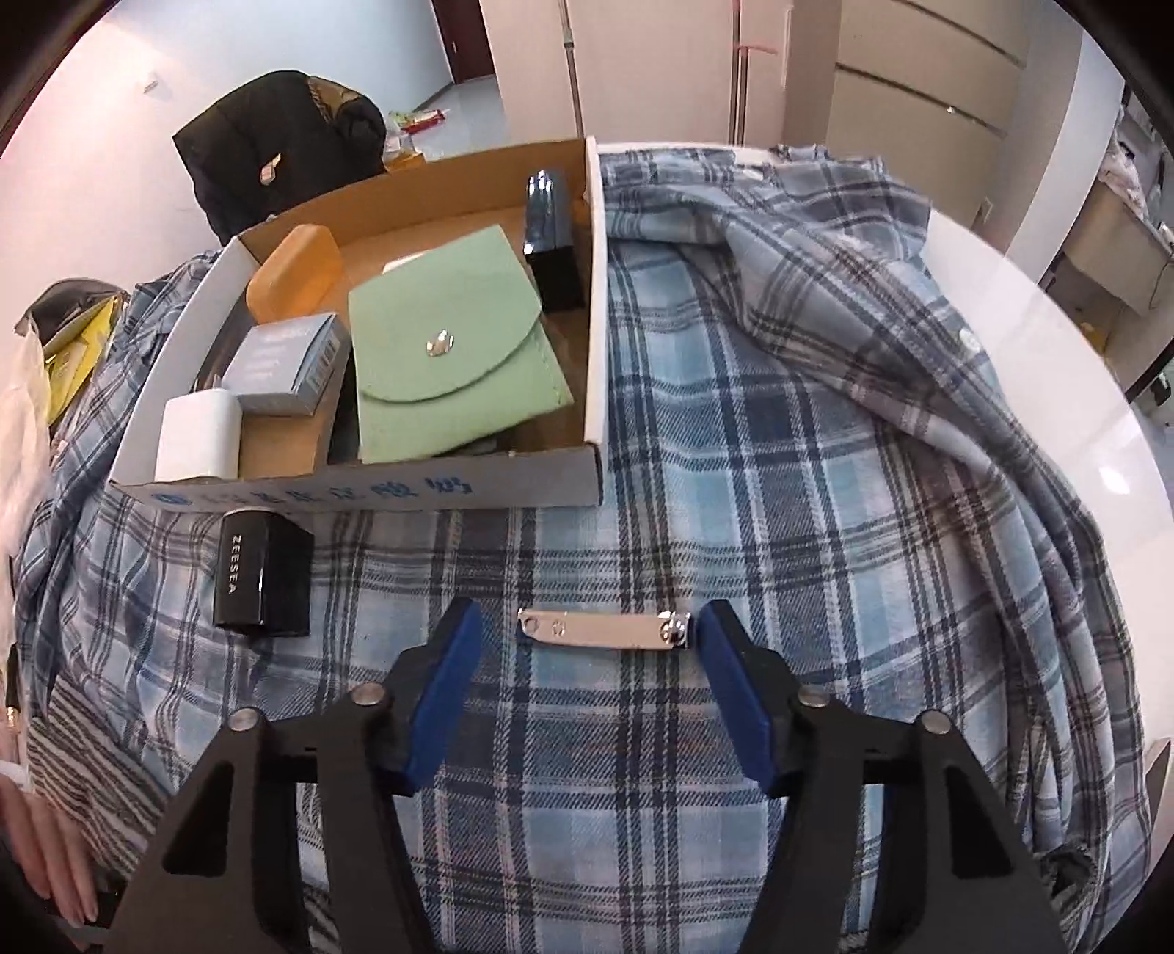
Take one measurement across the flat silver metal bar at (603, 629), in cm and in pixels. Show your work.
Real size ≈ 4.8 cm
Edge pixels: (521, 629), (686, 631)
Apparent size = √((686 - 521)² + (631 - 629)²) = 165 px
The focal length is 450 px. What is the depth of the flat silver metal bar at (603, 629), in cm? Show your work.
Distance from the camera = focal length · real size / apparent size = 450 · 4.8 / 165 = 13.1 cm
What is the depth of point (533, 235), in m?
0.153
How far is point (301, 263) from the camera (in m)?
0.180
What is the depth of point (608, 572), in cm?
13.4
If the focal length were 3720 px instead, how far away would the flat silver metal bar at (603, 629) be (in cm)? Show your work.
Distance from the camera = focal length · real size / apparent size = 3720 · 4.8 / 165 = 108.2 cm
